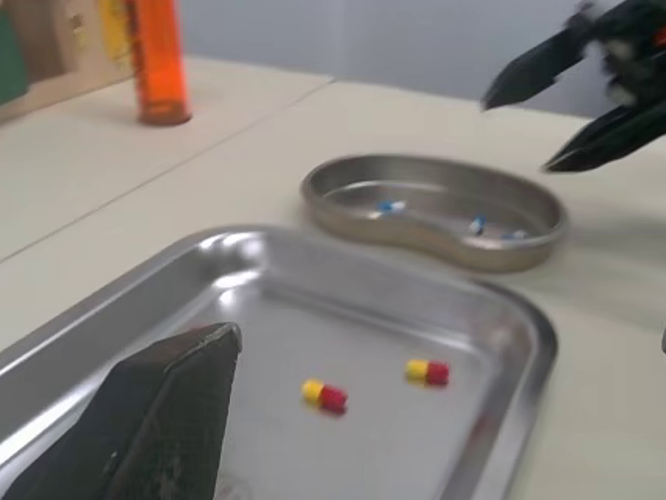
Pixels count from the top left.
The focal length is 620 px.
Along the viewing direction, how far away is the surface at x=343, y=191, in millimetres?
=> 451 mm
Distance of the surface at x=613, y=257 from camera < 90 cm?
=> yep
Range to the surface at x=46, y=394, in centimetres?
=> 26.7 cm
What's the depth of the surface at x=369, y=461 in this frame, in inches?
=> 9.5 in
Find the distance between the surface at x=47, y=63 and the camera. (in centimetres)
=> 60.8 cm
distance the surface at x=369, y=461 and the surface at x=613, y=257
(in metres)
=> 0.227 m
